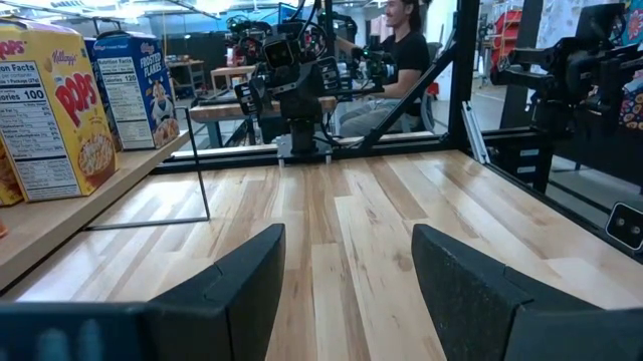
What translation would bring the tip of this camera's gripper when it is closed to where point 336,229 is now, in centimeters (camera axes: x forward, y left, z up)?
(36.4, -0.8, -4.8)

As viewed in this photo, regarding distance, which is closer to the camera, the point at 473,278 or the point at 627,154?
the point at 473,278

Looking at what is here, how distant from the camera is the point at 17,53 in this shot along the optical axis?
20.8 cm

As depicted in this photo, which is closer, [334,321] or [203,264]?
[334,321]

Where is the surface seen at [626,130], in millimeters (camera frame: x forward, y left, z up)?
(2389, -2246, 390)

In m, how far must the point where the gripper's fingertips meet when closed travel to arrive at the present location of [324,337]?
0.225

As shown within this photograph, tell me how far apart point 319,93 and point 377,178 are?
19.8 cm

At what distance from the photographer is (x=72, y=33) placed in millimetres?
260

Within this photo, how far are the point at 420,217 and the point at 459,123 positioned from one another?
0.364 meters

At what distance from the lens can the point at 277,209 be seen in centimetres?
54.6

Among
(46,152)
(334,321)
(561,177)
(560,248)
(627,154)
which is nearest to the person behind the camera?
(46,152)

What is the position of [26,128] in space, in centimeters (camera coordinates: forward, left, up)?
(22.5, 20.7, 3.8)

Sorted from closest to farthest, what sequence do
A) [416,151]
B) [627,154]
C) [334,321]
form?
[334,321] → [416,151] → [627,154]

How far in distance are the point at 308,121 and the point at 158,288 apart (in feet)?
1.520

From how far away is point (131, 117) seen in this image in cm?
35.8

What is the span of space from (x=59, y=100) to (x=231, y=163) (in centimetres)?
53.2

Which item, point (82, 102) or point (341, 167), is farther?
point (341, 167)

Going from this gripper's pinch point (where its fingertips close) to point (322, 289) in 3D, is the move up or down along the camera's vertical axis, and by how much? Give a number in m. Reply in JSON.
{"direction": "down", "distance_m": 0.098}

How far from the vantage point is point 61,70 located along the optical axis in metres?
0.237

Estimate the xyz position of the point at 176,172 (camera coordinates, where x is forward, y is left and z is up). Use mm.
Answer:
(756, 344, 24)

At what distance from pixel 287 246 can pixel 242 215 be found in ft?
0.425

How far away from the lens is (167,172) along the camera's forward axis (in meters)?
0.757

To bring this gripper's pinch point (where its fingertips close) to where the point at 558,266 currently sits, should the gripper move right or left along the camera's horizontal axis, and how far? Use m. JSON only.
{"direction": "right", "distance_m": 0.255}

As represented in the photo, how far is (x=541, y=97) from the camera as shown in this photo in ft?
2.531

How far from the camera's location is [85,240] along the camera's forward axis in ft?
1.617

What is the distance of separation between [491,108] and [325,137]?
3859 mm

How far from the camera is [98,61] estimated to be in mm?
333
